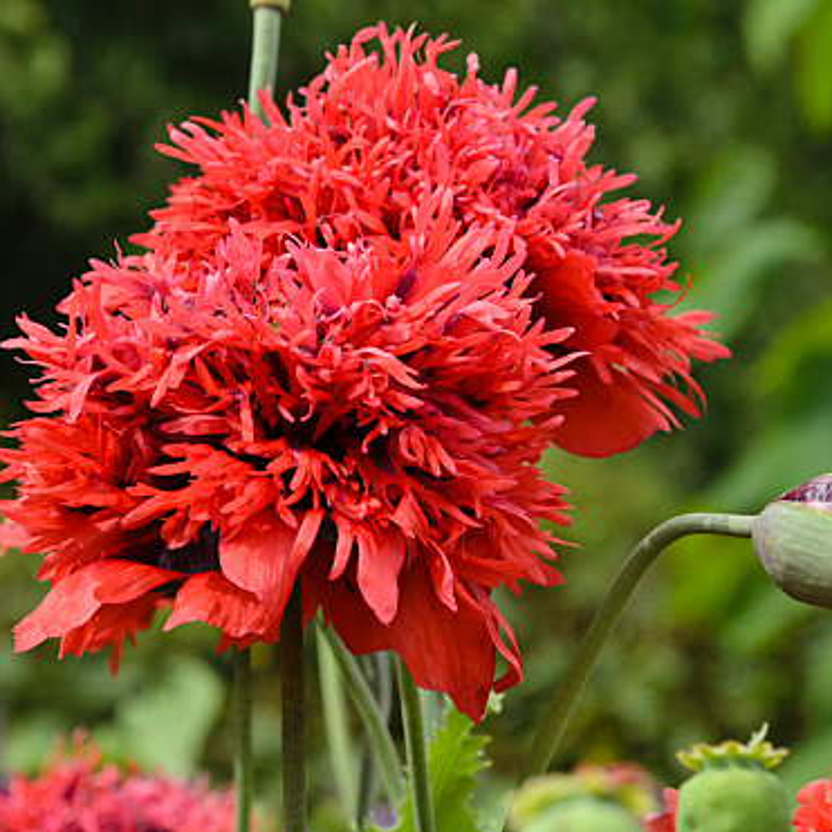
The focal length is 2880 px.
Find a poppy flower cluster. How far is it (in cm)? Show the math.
Position in the image: (348, 375)
Opposite edges: (16, 631), (624, 182)
Size in the image = √((624 - 16)² + (631 - 182)²) = 756 px
Real size ≈ 11.5 cm
Distance = focal length × real size / size in the image = 2880 × 11.5 / 756 = 43.8 cm
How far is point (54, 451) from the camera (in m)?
0.44
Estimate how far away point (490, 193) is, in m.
0.47
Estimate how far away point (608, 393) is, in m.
0.48
